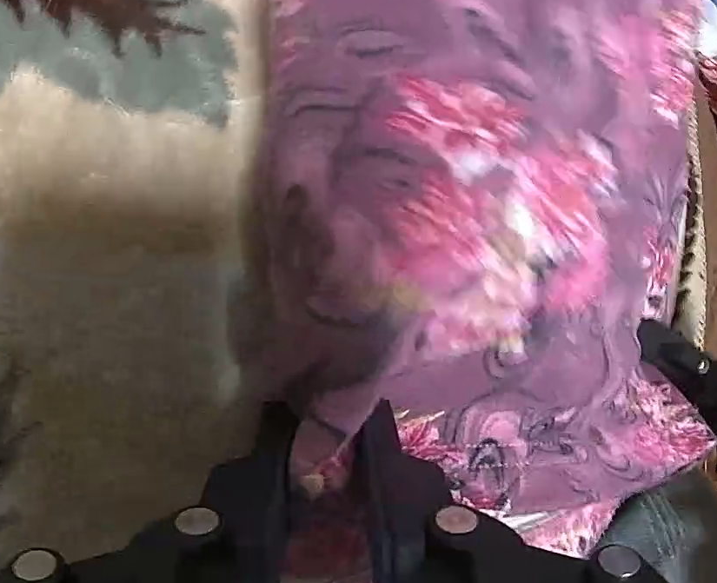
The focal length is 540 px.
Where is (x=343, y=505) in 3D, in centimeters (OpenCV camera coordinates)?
(-0.3, 4.3, 10.3)

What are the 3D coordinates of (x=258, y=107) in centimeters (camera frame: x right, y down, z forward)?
(-2.8, -5.3, 14.6)

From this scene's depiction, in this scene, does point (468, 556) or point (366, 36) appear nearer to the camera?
point (468, 556)

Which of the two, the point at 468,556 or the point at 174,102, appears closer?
the point at 468,556

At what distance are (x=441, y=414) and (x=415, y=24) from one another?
95 millimetres

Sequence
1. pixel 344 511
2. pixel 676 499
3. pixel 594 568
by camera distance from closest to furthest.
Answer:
pixel 594 568
pixel 344 511
pixel 676 499

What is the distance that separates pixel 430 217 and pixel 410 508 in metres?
0.059

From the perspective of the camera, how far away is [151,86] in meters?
0.123

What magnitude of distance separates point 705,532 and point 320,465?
21.6 centimetres

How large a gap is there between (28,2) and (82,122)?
3.6 centimetres

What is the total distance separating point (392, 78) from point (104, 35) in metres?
0.073

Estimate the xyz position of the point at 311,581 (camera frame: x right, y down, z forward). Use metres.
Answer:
(-0.010, 0.065, 0.107)

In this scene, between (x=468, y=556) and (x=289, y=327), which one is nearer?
(x=468, y=556)

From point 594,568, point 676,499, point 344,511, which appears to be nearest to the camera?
point 594,568

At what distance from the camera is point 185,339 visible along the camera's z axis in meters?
0.124

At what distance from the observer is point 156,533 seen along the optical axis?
0.235ft

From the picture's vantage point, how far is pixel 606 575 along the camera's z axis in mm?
65

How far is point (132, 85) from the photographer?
0.391 ft

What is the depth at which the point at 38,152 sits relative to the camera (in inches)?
4.08

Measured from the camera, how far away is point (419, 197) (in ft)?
0.367

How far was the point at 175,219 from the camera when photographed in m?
0.126

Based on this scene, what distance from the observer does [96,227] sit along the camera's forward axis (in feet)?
0.370

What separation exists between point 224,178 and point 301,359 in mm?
54
